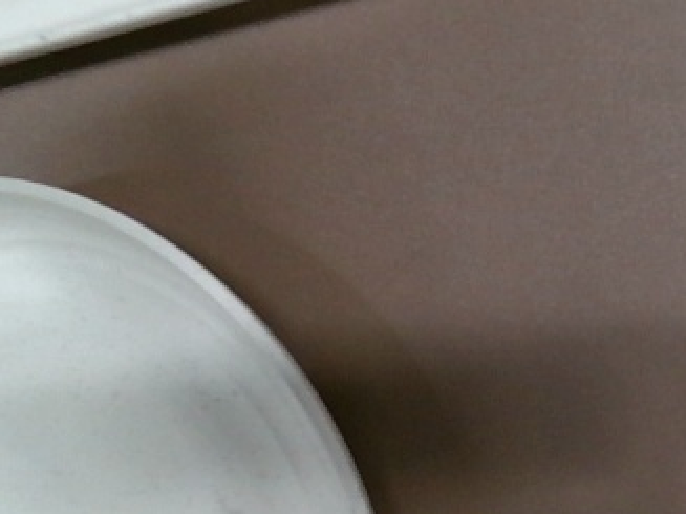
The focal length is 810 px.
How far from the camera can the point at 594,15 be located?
16.2 centimetres

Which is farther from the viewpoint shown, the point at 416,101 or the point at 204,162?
the point at 204,162

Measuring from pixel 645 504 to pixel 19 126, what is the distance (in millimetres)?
174

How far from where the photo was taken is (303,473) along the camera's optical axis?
180 mm

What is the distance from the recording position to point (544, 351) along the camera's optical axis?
16.7 cm

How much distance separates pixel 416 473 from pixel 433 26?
0.097 m

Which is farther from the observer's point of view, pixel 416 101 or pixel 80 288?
pixel 80 288

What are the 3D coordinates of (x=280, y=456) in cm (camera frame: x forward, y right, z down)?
(18.4, -1.4, 4.5)

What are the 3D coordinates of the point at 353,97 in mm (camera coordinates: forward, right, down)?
(183, 3, -34)

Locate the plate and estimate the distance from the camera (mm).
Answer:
[49,443], 211 mm

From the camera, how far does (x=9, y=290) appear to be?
8.15 inches

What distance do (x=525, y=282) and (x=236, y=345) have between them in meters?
0.064

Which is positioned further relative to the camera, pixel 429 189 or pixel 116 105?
pixel 116 105

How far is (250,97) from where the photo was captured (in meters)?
0.192

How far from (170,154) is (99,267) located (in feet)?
0.101

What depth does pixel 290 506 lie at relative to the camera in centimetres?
18.3

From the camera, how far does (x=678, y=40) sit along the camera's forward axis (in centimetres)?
15.5

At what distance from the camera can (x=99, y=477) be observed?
20.6 cm
